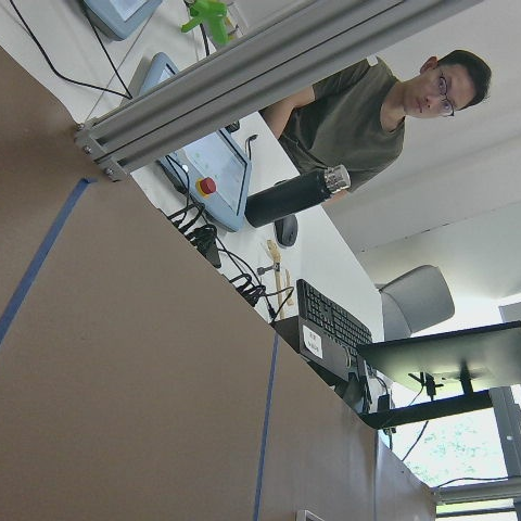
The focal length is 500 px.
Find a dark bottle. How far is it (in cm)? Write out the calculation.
Pixel: (307, 190)
Endpoints: (290, 179), (302, 209)
Apparent size = √((302 − 290)² + (209 − 179)²) = 32 px
Actual size ≈ 6.7 cm
Distance = focal length × actual size / apparent size = 500 × 6.7 / 32 = 104.7 cm
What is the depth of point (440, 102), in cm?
160.4
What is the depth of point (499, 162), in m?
2.330
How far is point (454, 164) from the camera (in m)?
2.466
